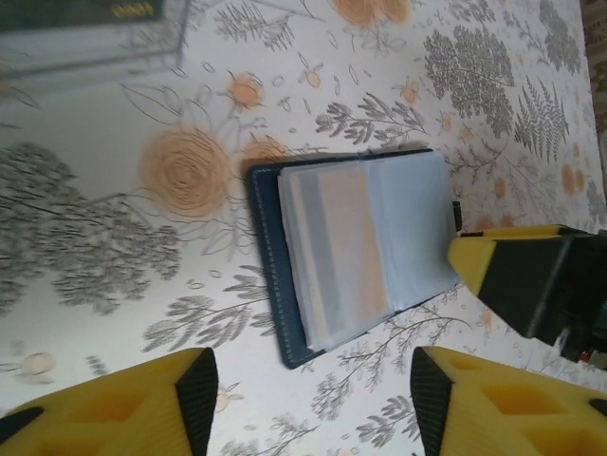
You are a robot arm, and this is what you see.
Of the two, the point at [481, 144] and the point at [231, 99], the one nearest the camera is the point at [231, 99].
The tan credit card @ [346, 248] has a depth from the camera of 21cm.
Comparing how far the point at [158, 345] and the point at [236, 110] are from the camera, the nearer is the point at [158, 345].
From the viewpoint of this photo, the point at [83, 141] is 14cm away.
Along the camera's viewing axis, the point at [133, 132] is 15cm out.
